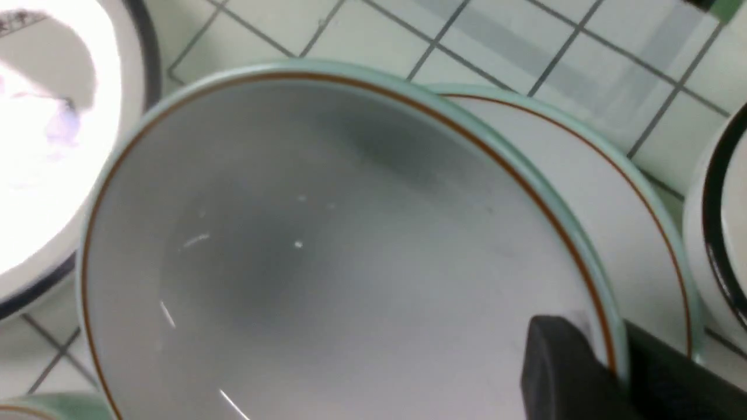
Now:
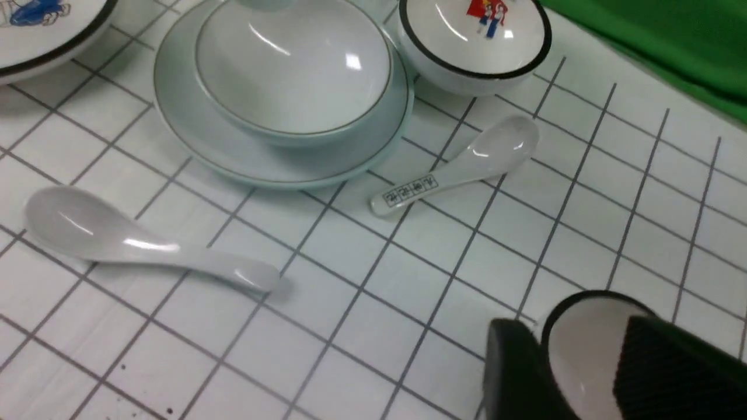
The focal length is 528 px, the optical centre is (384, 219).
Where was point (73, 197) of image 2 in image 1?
out of view
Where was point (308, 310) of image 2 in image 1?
out of view
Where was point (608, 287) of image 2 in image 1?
out of view
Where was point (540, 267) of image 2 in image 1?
out of view
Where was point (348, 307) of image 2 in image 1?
out of view
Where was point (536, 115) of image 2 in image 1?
out of view
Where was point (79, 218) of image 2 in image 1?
out of view
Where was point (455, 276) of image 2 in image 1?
out of view
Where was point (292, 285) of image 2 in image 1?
out of view
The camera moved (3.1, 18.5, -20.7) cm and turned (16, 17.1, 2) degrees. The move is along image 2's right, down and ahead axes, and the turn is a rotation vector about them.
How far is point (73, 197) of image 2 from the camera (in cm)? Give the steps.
In image 1: out of view, so can't triangulate
Depth by eye ≈ 32.2 cm
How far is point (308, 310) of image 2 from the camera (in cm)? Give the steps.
In image 1: out of view, so can't triangulate
Depth by eye ≈ 32.1 cm
